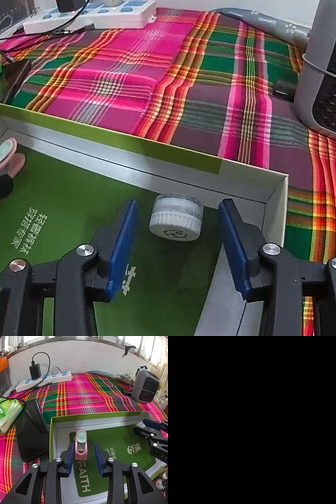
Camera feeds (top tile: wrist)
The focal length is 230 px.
The estimated width of the small round white jar located at x=176, y=221 is 3 centimetres.
From where the picture was taken, the plaid cloth located at x=139, y=74 is about 23 centimetres away.
